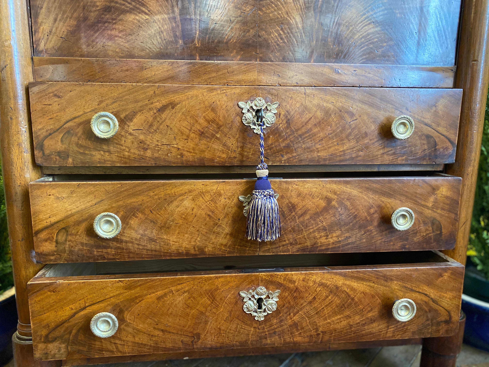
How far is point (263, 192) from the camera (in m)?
0.593
